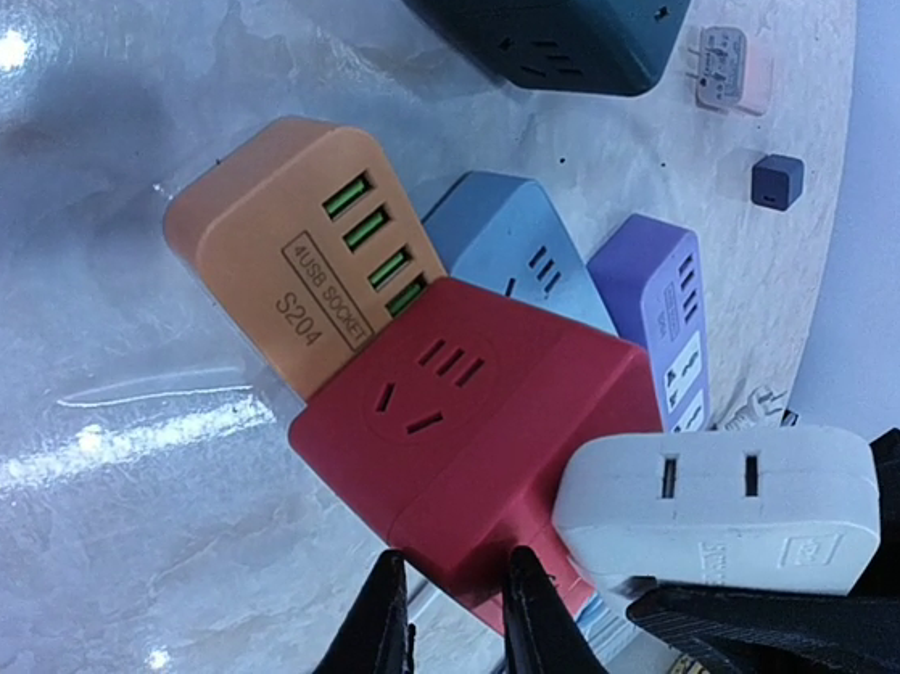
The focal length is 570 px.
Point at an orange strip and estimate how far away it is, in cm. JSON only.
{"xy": [255, 258], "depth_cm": 11.0}
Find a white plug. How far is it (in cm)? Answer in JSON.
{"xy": [720, 505], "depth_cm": 7.4}
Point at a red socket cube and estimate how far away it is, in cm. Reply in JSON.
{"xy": [478, 435], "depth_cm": 10.4}
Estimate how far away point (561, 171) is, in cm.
21.1
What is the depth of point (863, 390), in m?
0.603
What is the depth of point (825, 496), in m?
0.067
